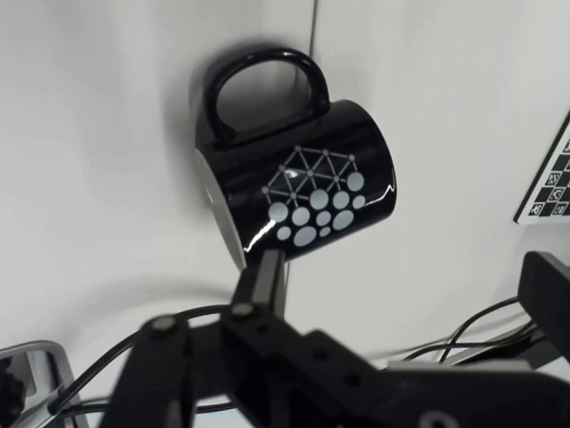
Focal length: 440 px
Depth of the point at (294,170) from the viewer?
231 millimeters.

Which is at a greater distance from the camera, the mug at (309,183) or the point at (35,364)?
The point at (35,364).

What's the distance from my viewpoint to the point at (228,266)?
352 millimeters.

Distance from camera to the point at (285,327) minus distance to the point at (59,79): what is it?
-124 millimeters.

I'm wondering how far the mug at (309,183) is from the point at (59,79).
138 millimeters.

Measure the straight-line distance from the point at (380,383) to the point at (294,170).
159 millimeters.

